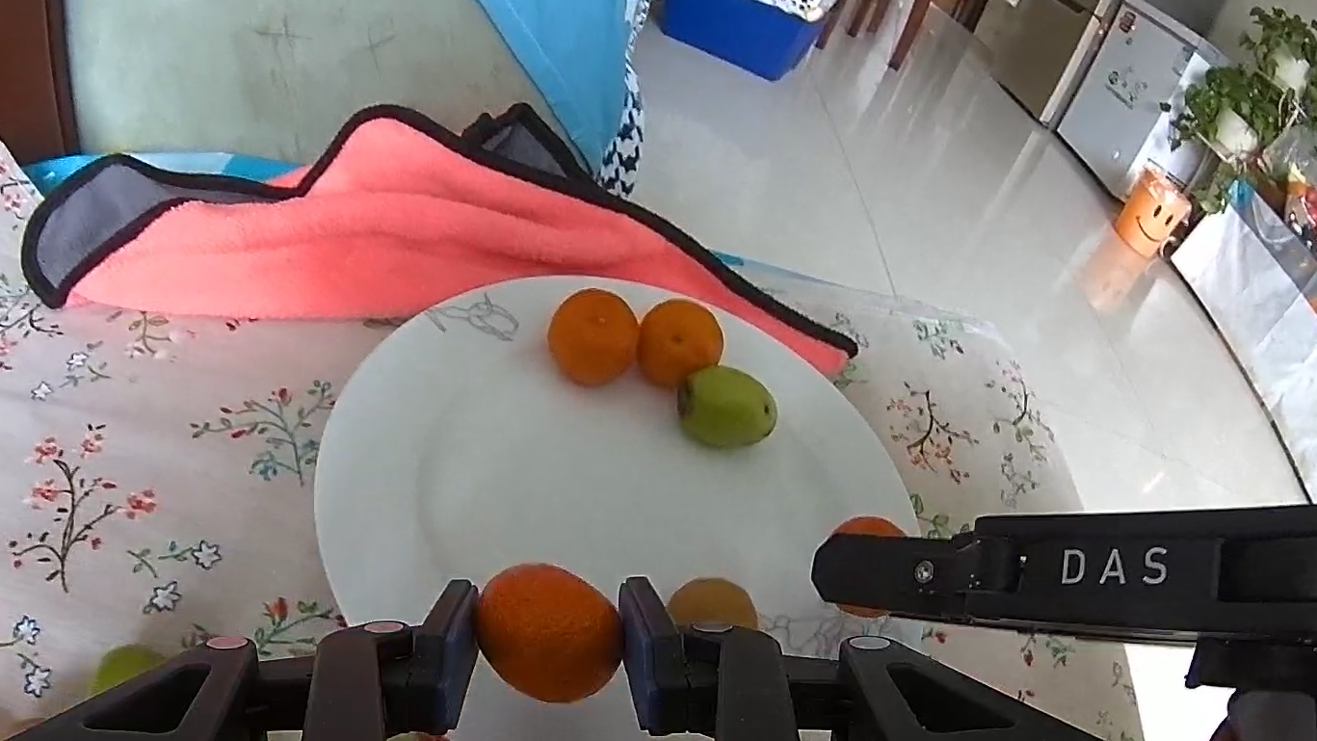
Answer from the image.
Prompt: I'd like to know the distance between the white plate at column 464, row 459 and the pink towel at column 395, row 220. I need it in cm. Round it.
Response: About 10 centimetres.

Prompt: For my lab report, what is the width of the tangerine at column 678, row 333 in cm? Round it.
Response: About 3 centimetres.

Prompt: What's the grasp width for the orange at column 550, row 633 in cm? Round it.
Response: About 3 centimetres.

